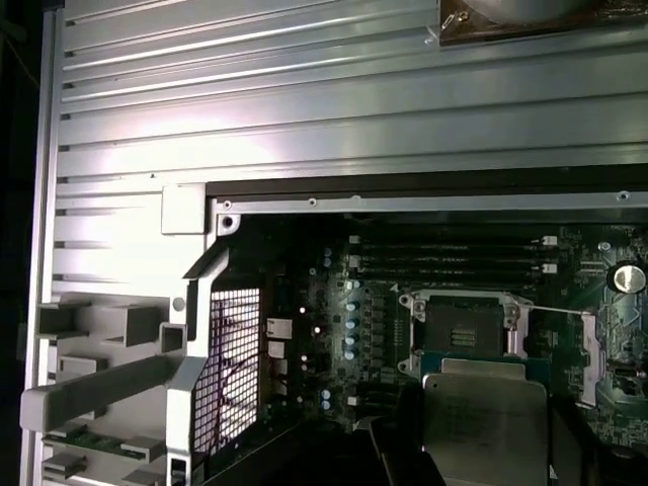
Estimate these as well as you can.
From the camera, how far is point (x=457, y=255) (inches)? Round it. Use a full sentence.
Point (x=457, y=255) is at a depth of 12 inches.
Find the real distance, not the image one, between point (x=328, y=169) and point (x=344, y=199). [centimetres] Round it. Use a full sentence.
A straight line from point (x=328, y=169) to point (x=344, y=199) would be 17 centimetres long.
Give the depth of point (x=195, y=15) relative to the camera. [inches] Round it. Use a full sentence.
Seen from the camera, point (x=195, y=15) lies at a depth of 16 inches.
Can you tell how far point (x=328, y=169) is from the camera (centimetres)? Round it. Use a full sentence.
The depth of point (x=328, y=169) is 36 centimetres.
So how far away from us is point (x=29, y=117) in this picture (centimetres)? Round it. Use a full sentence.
The distance between the lens and point (x=29, y=117) is 140 centimetres.
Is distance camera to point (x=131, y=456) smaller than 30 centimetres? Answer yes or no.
no
